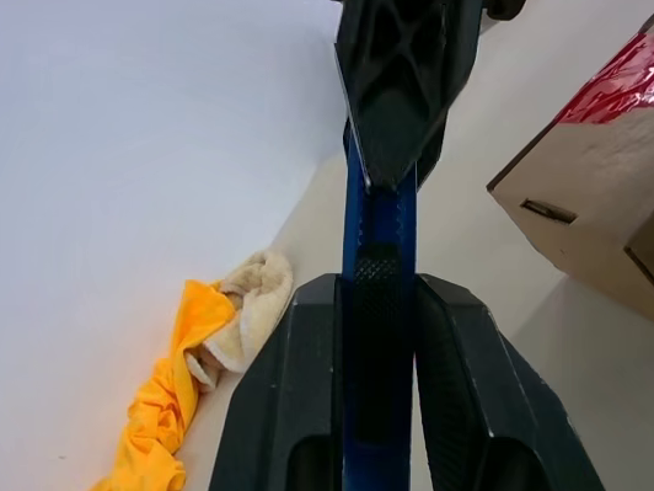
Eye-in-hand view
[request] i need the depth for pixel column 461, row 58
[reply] Measured from the camera, pixel column 461, row 58 is 0.088 m away.
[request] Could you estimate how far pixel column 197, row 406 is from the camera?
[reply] The depth of pixel column 197, row 406 is 0.580 m.
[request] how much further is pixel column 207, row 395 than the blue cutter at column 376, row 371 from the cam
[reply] The depth of pixel column 207, row 395 exceeds that of the blue cutter at column 376, row 371 by 0.492 m.
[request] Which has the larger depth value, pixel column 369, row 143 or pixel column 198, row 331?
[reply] Between pixel column 369, row 143 and pixel column 198, row 331, the object deeper in the scene is pixel column 198, row 331.
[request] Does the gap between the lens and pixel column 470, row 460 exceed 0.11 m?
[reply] No
